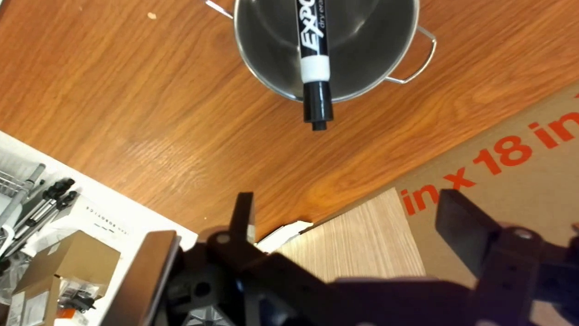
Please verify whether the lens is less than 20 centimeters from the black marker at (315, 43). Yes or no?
yes
